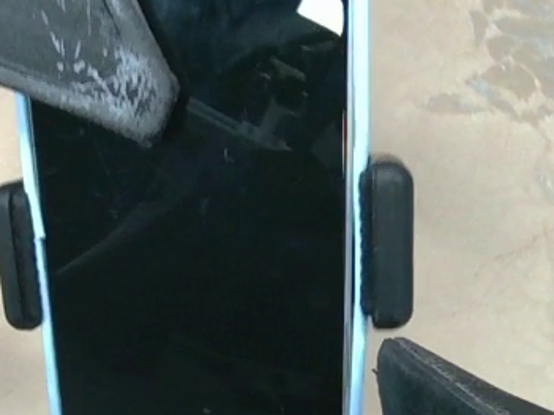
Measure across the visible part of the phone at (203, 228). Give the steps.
True span ~ 7.3 cm
Opposite edges: (35, 228), (359, 228)
Span in the image = 359 - 35 = 324 px
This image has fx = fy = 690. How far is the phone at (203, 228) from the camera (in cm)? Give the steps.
Depth = focal length * true span / span in the image = 690 * 7.3 / 324 = 15.5 cm
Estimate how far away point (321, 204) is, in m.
0.147
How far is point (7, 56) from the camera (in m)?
0.138
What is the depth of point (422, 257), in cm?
37.9
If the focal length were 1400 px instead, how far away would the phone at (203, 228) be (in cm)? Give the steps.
Depth = focal length * true span / span in the image = 1400 * 7.3 / 324 = 31.5 cm
